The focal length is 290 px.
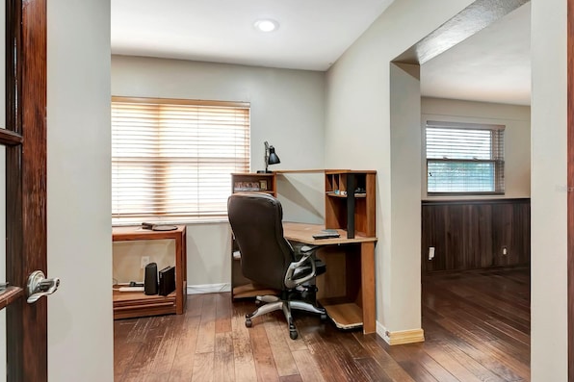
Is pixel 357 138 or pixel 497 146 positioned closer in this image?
pixel 357 138

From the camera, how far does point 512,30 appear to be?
2292mm

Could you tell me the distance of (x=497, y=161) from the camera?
4126 mm

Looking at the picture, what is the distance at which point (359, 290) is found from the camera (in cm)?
260

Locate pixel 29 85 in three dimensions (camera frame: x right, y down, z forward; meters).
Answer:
(-0.63, -0.26, 0.69)

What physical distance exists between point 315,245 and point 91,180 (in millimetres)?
1594

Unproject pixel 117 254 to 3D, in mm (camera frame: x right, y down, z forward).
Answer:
(-1786, 665, 2993)

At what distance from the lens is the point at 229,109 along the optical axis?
3.28m

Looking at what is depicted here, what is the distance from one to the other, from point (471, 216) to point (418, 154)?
235cm

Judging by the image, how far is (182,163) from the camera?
318cm

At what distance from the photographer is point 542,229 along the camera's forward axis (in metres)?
1.11

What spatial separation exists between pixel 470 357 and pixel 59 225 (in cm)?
250

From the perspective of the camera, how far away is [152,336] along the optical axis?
2252 mm

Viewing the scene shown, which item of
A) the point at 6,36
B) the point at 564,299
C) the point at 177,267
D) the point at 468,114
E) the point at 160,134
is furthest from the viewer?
the point at 468,114

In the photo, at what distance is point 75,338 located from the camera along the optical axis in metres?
1.12

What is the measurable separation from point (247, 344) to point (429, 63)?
3.01 meters

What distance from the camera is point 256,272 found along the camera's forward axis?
237 centimetres

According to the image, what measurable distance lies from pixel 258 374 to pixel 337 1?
260 centimetres

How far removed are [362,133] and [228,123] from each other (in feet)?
5.05

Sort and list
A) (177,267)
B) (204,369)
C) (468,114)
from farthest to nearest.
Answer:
(468,114) → (177,267) → (204,369)

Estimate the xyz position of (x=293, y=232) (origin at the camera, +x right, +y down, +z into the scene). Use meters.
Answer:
(0.06, 0.39, 2.73)

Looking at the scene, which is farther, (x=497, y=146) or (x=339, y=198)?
(x=497, y=146)

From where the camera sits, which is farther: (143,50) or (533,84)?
(143,50)
